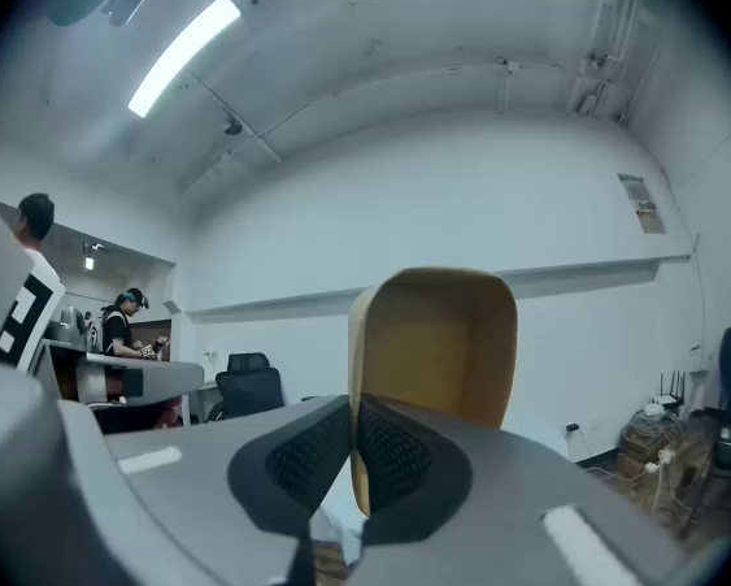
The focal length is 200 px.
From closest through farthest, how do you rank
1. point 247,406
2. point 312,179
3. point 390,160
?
point 247,406, point 390,160, point 312,179

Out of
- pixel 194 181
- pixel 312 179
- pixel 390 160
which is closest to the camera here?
pixel 390 160

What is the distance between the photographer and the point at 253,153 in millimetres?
1743

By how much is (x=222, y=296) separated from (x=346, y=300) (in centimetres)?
138.9

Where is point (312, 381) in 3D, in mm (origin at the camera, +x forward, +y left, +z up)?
(1479, 434, -721)

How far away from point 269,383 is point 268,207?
1.71 meters

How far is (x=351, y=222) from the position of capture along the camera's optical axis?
57.22 inches

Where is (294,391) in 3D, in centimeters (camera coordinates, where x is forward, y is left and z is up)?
(151.2, 61.4, -84.9)

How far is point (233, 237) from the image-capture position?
192.2 cm

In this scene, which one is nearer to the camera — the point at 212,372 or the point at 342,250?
the point at 342,250

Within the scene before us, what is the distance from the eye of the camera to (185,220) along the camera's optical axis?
85.33 inches

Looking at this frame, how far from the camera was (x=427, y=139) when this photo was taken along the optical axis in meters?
1.39

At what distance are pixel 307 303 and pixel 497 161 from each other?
190.5 centimetres

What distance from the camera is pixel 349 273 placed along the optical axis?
54.25 inches

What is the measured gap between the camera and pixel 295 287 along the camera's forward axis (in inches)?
59.23

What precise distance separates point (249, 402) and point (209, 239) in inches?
82.73

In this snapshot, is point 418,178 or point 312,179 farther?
point 312,179

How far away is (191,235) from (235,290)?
5.217ft

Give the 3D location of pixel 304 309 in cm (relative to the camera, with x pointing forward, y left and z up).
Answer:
(162.9, 52.3, -14.3)

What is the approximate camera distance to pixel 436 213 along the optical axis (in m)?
1.26

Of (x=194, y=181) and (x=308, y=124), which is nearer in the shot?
(x=308, y=124)

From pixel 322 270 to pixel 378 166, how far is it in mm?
977

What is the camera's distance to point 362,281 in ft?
4.38
